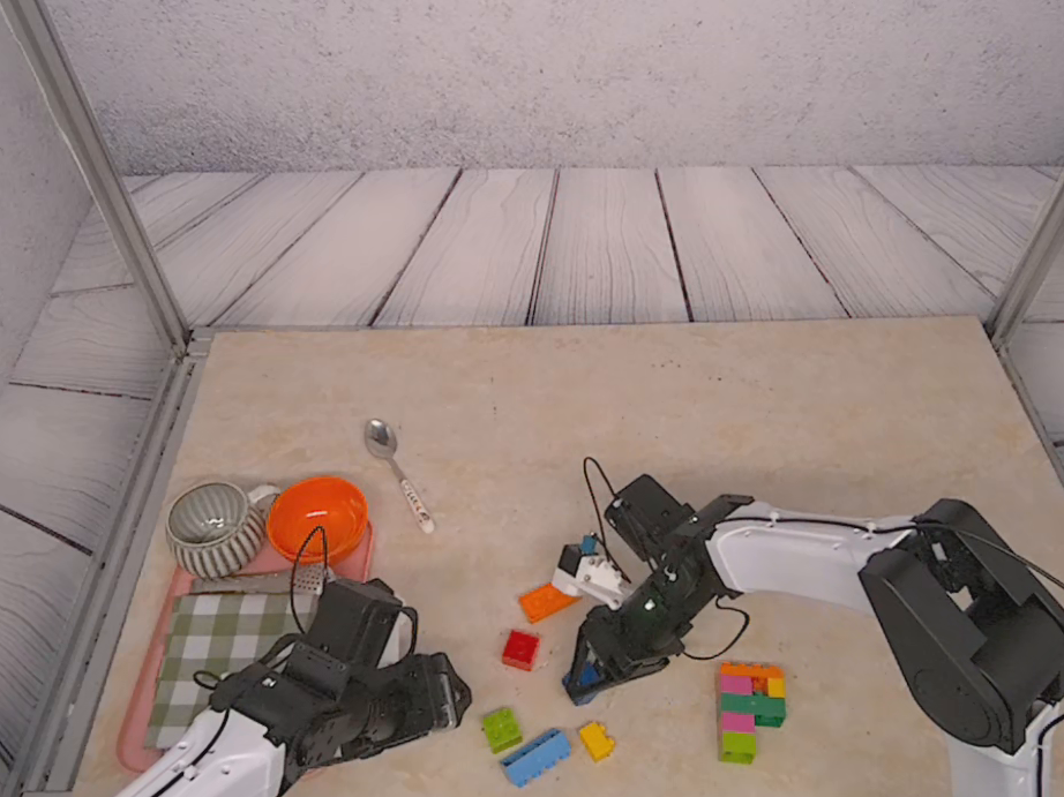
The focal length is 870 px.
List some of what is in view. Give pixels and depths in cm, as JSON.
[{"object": "yellow lego brick", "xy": [594, 741], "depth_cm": 85.8}, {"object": "red lego brick", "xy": [521, 648], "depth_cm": 91.3}, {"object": "grey ribbed cup", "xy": [216, 529], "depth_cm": 101.8}, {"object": "metal spoon", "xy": [379, 433], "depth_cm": 109.9}]
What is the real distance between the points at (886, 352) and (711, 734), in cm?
61.7
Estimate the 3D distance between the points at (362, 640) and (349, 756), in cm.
15.6
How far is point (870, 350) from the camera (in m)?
1.22
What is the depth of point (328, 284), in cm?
121.2
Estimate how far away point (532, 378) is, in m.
1.19
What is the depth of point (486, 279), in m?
1.21
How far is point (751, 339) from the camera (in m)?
1.24
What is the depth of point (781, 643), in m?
0.93
